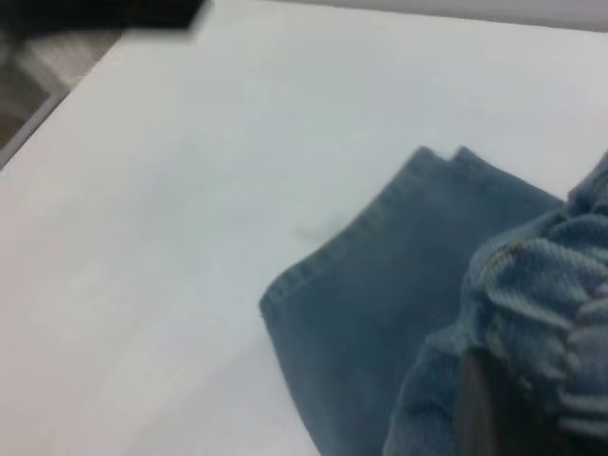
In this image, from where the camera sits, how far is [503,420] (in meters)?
0.093

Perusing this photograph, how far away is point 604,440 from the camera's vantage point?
10.6 cm

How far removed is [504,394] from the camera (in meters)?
0.101

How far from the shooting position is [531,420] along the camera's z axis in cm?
9.4

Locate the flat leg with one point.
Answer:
(380, 294)

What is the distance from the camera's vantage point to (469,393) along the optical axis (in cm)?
11.2

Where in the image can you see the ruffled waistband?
(561, 294)
